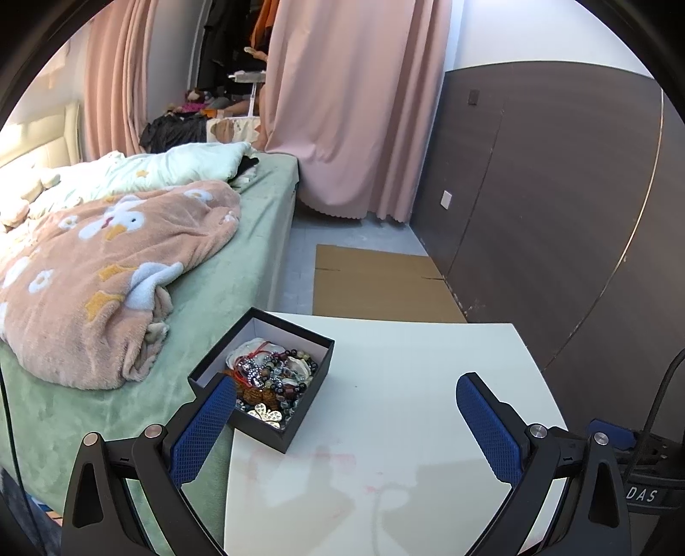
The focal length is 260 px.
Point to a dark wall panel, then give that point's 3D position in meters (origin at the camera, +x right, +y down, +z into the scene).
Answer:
(557, 205), at (0.666, -0.288, 0.588)

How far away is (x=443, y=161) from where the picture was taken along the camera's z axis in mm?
1307

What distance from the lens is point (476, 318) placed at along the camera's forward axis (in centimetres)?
103.1

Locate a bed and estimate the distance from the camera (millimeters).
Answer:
[240,278], 426 millimeters

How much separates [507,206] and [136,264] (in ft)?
3.67

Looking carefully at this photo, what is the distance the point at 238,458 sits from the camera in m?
0.21

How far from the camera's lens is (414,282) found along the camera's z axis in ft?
4.20

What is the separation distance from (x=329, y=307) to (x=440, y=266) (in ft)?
2.31

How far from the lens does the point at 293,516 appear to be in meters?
0.17

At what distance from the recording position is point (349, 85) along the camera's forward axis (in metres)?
1.11

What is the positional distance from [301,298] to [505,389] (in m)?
0.88

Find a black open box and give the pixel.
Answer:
(296,421)

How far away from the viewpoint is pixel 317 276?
1206 mm

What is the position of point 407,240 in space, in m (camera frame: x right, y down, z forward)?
(0.410, -0.370, 1.647)

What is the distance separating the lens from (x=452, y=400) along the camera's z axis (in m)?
0.29

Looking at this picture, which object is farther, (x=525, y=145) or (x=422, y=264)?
(x=422, y=264)

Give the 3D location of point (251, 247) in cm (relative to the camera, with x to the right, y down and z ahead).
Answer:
(-19.2, -10.2, 51.2)

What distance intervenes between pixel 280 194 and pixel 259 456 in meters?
0.77

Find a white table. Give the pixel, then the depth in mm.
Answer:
[411,385], 308 mm

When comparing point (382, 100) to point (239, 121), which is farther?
point (239, 121)

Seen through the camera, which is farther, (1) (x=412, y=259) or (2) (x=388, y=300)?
(1) (x=412, y=259)

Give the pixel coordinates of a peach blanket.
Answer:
(99, 273)
